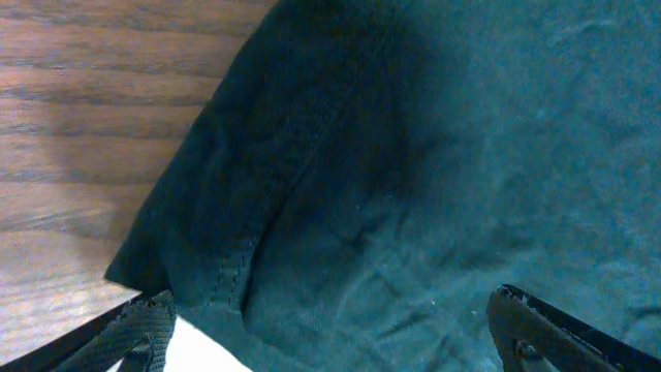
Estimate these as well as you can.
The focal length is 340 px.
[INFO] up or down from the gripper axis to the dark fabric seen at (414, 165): up
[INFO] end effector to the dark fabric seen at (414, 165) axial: 5.0 centimetres
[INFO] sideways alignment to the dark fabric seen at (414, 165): 3.2 centimetres to the right
